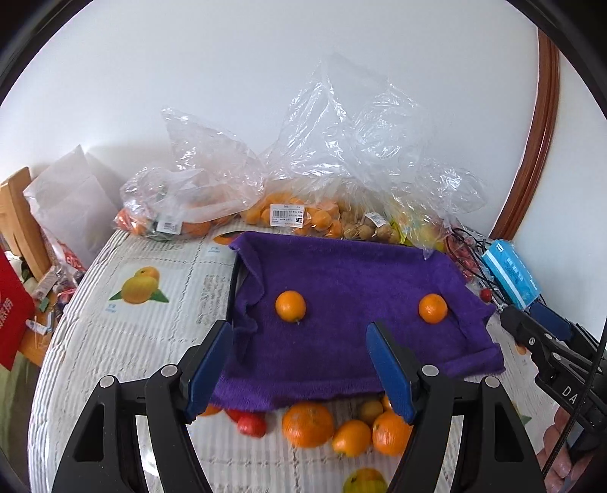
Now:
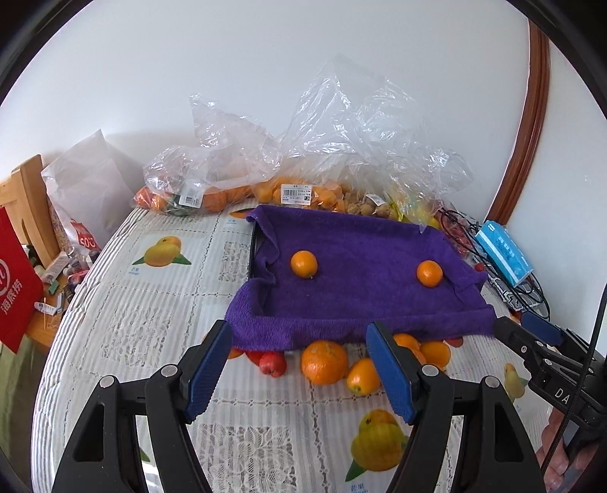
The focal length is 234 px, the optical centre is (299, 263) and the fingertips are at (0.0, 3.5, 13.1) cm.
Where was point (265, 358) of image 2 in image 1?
[243, 420]
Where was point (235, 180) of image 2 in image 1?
[213, 207]
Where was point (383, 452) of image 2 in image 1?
out of view
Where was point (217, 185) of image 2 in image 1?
[195, 212]
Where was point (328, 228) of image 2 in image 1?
[321, 256]
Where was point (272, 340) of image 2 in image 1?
[251, 403]
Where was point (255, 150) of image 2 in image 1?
[236, 171]
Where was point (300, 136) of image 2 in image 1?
[288, 152]
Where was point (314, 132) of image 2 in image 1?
[304, 149]
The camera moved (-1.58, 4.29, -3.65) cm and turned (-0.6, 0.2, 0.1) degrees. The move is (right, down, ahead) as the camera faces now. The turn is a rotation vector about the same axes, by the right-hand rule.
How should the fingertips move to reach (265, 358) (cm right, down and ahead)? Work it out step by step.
In image 1: (243, 420)
Lens distortion: too large to triangulate
Depth by eye ≈ 19.2 cm
Right of the camera ≈ -3.0 cm
Down from the camera ≈ 8.4 cm
From the fingertips = (right, down, depth) − fingertips = (-3.0, 8.4, 19.2) − (0.0, 3.5, 13.1) = (-3.0, 4.9, 6.1) cm
Would closing now pinch that exact spot? no
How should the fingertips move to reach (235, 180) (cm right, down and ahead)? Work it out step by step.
In image 1: (213, 207)
Lens distortion: too large to triangulate
Depth by eye ≈ 29.9 cm
Right of the camera ≈ -8.8 cm
Down from the camera ≈ -11.4 cm
From the fingertips = (right, down, depth) − fingertips = (-8.8, -11.4, 29.9) − (0.0, 3.5, 13.1) = (-8.8, -14.9, 16.8) cm
Would closing now pinch that exact spot? no
